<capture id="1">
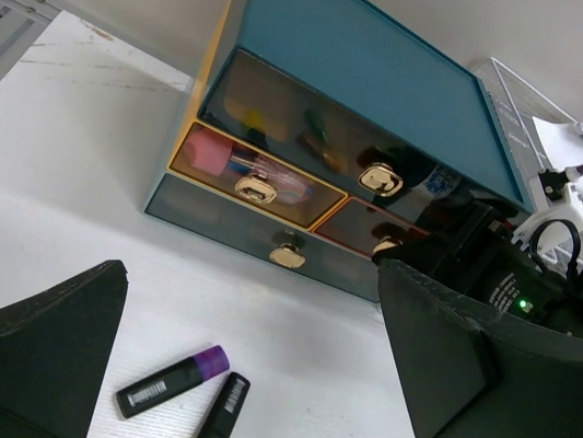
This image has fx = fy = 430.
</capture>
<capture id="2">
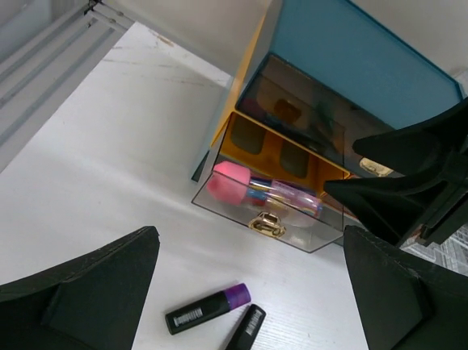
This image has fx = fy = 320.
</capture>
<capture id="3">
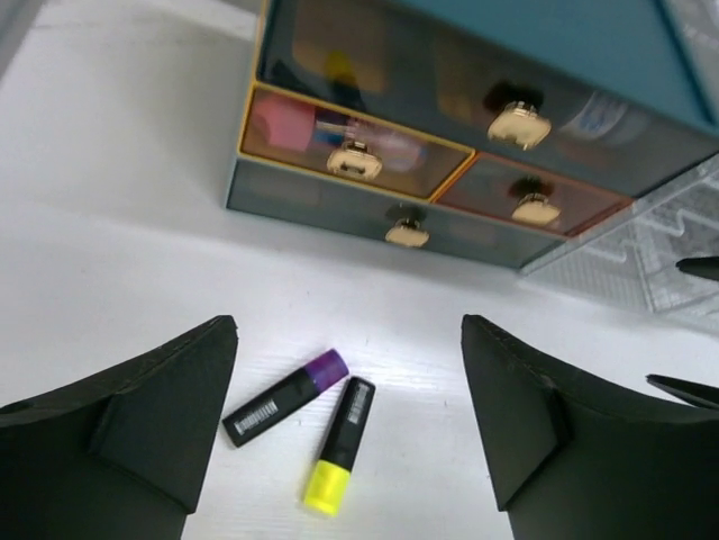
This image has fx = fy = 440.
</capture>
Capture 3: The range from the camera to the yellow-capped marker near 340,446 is 0.338 meters.
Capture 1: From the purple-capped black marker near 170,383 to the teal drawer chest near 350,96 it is 0.289 meters.
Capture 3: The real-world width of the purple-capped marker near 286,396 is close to 0.026 meters.
